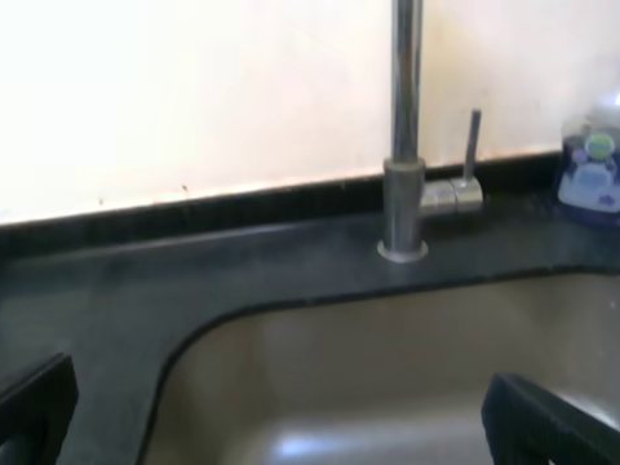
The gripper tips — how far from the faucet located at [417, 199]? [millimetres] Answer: 316 millimetres.
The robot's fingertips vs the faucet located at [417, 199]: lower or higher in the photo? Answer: Lower.
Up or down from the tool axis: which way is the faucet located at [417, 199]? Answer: Down.
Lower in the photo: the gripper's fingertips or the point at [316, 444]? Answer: The point at [316, 444].
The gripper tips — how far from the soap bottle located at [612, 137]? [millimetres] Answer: 439 millimetres.
